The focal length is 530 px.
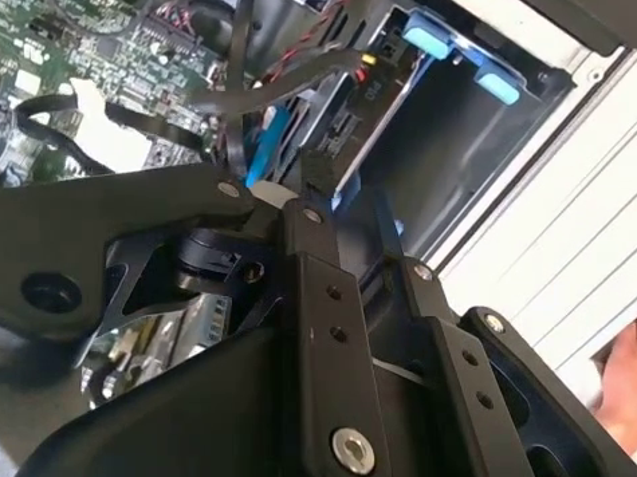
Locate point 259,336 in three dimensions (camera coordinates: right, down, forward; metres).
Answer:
(-0.009, 0.016, 0.086)

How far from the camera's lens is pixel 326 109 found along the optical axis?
0.206m

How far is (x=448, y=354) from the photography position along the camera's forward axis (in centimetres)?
9.1

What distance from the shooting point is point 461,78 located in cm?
26.9

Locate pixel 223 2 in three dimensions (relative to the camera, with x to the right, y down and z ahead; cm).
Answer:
(-5.4, -13.5, 29.7)

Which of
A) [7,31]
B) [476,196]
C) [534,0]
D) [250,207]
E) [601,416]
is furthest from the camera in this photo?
[601,416]

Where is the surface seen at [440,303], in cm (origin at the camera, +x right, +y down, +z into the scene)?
(2.6, 1.4, 11.3)

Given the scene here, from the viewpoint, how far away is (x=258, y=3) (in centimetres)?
30.9

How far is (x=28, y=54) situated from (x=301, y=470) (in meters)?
0.334

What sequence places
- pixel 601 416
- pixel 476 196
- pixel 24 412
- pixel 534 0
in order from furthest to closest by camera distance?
pixel 601 416
pixel 476 196
pixel 534 0
pixel 24 412

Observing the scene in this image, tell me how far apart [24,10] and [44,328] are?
30.8 cm

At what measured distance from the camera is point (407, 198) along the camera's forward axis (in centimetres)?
26.8

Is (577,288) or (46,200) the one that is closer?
(46,200)

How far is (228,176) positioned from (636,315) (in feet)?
1.534

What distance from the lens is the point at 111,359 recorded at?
0.427m

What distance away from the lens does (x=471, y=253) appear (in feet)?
1.387

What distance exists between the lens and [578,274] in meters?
0.436

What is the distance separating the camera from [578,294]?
0.448 meters

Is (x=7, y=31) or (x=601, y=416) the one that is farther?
(x=601, y=416)

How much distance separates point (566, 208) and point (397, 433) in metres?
0.370

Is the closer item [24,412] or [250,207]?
[24,412]

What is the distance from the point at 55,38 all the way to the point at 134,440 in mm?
315

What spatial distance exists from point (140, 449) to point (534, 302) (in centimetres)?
44.1
